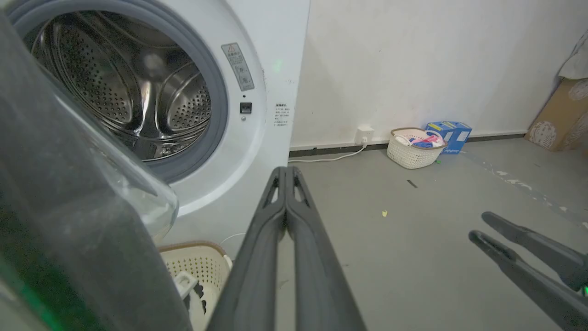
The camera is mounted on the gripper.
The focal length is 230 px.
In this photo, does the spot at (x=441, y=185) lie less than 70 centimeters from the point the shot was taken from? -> no
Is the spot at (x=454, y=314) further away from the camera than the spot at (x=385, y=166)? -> no
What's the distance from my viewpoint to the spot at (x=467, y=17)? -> The depth is 108.9 centimeters.
